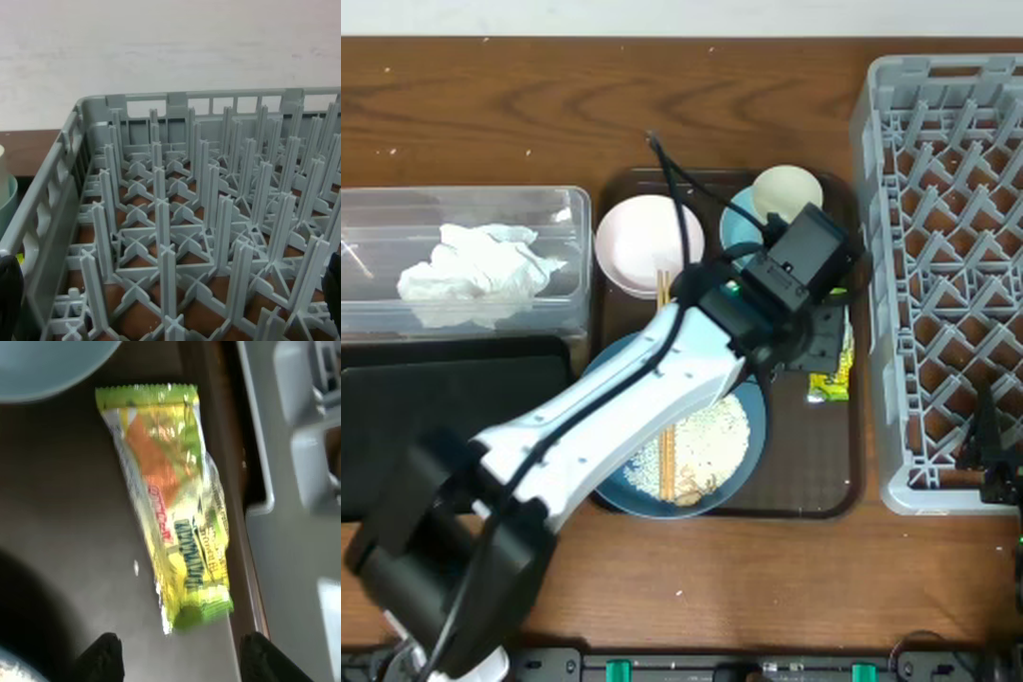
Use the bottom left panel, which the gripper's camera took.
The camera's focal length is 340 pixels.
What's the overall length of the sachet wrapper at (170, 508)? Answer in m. 0.136m
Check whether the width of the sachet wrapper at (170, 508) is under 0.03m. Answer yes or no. no
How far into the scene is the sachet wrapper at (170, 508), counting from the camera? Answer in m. 0.186m
